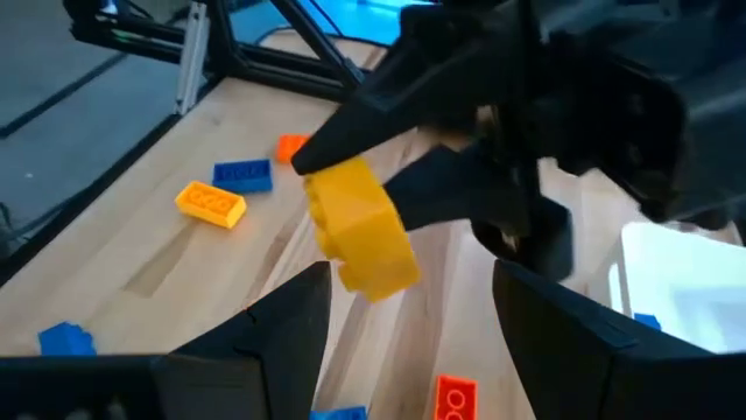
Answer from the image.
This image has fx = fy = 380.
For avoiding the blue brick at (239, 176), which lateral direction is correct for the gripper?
Right.
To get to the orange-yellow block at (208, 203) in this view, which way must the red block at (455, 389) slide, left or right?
Left.
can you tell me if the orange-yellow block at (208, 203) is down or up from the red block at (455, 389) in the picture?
Up.
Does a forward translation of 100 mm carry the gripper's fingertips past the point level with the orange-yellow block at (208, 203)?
No.
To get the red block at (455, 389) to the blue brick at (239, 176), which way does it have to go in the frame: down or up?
Up.
